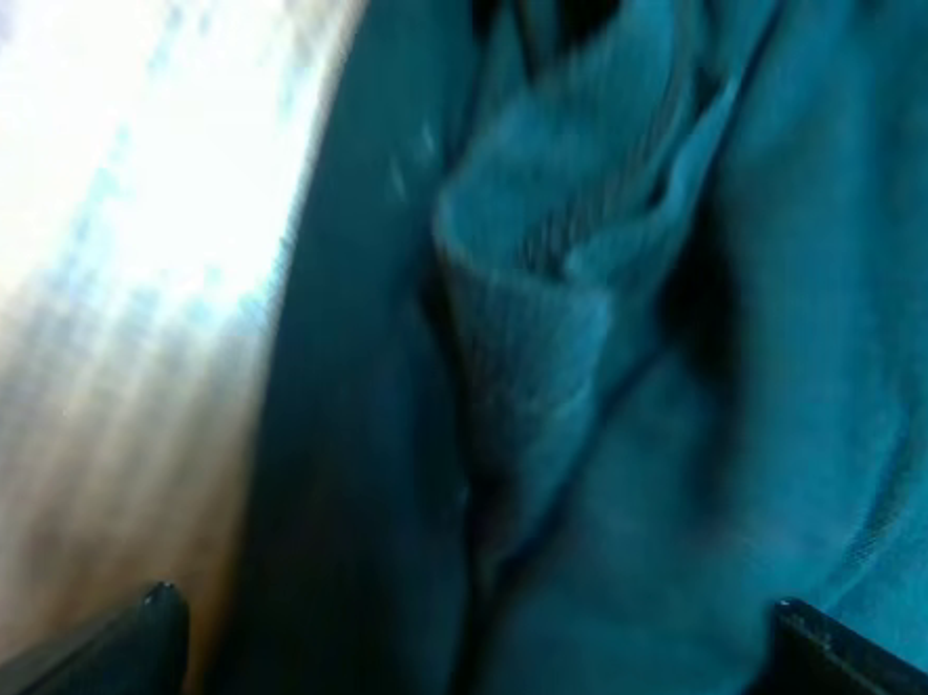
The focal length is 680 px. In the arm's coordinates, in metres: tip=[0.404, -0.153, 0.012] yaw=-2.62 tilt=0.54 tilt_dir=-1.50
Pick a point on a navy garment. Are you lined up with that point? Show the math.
Navy garment: pixel (731, 378)
Where the gripper would land: (462, 613)
Error right in the picture: about 0.044 m
Error up in the picture: about 0.035 m
Picture right, in the arm's axes = (cos(yaw), sin(yaw)) = (cos(-2.62), sin(-2.62)) = (-0.867, -0.498)
Picture up, in the arm's axes = (-sin(yaw), cos(yaw)) = (0.498, -0.867)
Move = error right * picture right + error up * picture up = 0.044 * (-0.867, -0.498) + 0.035 * (0.498, -0.867) = (-0.021, -0.052) m
New position = tip + move = (0.404, -0.153) + (-0.021, -0.052) = (0.383, -0.205) m
Distance to move = sqrt((-0.021)^2 + (-0.052)^2) = 0.056 m
Lined up (within 0.02 m)? 0.056 >= 0.02, so no
